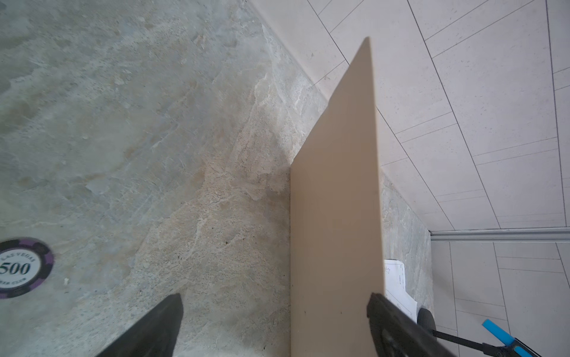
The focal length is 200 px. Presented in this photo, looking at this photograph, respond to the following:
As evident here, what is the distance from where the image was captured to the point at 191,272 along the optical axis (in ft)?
0.744

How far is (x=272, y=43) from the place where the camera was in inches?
15.26

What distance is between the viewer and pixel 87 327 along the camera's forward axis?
167 mm

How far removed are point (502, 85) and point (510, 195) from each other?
0.376 m

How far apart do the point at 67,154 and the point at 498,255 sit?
1127mm

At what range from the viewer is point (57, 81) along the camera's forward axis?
0.182 metres

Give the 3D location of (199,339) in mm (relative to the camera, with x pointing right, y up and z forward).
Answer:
(-84, -155, 219)

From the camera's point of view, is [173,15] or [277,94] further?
[277,94]

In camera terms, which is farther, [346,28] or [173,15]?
[346,28]

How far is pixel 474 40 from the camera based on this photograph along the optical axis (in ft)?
1.193

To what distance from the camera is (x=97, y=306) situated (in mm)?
174

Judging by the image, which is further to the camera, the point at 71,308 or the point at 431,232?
the point at 431,232

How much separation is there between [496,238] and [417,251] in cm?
30.7

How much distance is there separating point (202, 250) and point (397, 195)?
2.162 feet

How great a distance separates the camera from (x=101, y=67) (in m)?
0.205

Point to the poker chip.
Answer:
[24,267]

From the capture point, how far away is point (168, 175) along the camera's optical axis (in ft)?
0.749

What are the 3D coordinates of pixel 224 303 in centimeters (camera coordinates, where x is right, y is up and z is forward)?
(-6.3, -13.1, 24.5)
